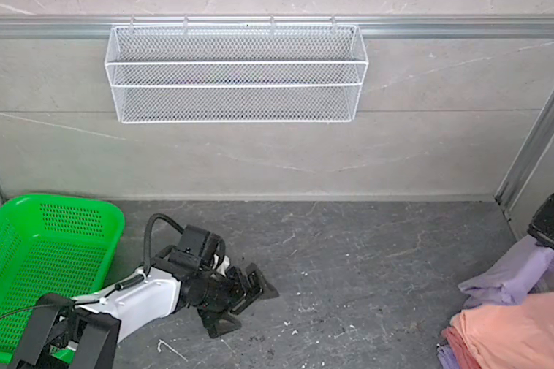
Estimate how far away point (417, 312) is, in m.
1.04
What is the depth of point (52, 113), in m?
1.08
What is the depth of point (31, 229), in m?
1.15
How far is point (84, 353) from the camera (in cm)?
53.9
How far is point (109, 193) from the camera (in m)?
1.27
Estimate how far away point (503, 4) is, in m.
0.92
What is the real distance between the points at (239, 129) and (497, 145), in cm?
56.3
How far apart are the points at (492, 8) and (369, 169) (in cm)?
39.2
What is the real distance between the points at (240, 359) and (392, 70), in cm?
61.7
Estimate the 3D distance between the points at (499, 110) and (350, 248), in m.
0.41
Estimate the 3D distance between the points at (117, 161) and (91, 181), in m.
0.08
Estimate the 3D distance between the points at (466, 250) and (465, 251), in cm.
0.5
